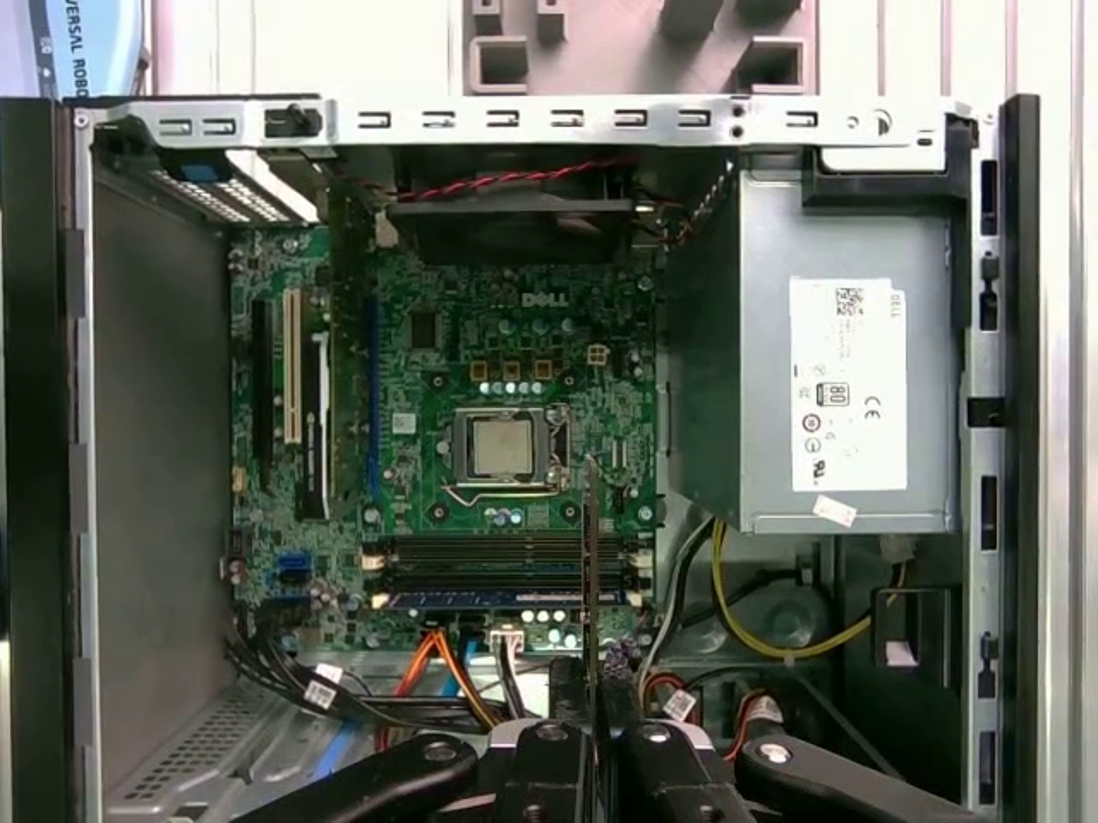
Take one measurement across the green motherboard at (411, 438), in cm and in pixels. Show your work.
Real size ~ 24.1 cm
Edge pixels: (233, 437), (654, 441)
Size in the image = sqrt((654 - 233)**2 + (441 - 437)**2) = 421 px
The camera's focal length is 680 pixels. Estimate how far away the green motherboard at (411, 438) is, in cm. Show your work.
Distance = focal length * real size / size in the image = 680 * 24.1 / 421 = 38.9 cm
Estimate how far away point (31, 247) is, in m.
0.23
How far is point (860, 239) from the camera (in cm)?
24.7
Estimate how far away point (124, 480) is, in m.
0.30
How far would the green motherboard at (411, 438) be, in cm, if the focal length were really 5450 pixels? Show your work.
Distance = focal length * real size / size in the image = 5450 * 24.1 / 421 = 312.0 cm
